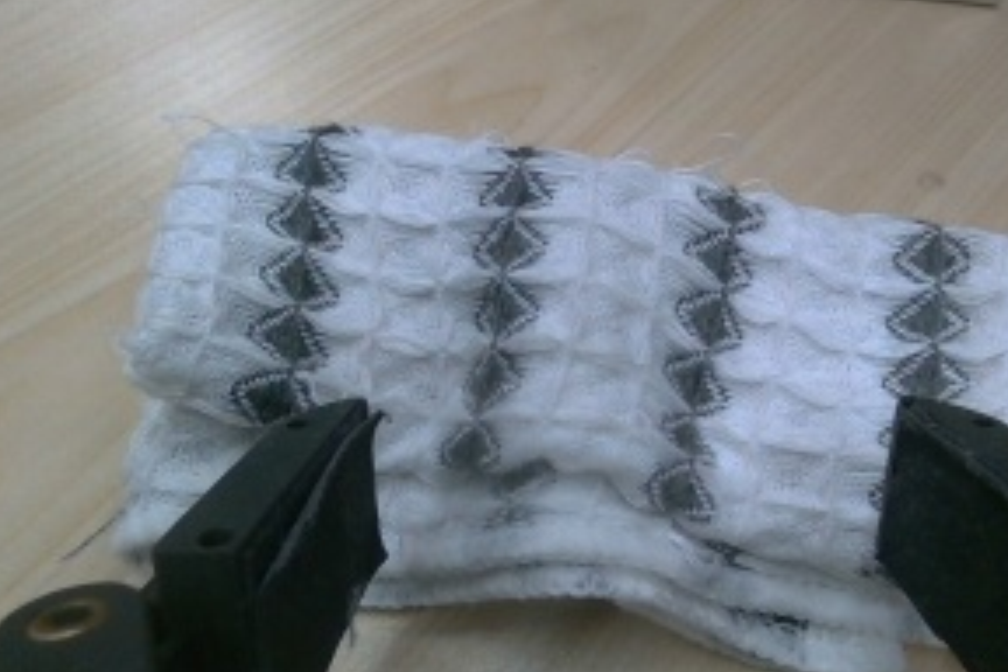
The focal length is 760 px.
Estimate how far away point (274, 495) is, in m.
0.071
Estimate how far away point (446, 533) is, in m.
0.114
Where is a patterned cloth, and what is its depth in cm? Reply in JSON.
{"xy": [635, 337], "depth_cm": 11.3}
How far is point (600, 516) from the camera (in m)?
0.107
